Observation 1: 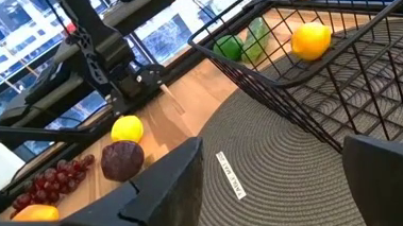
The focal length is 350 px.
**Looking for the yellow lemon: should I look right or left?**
Right

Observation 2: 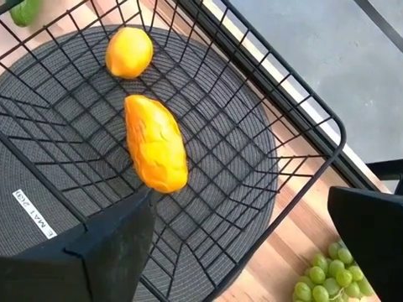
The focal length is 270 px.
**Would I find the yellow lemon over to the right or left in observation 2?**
Left

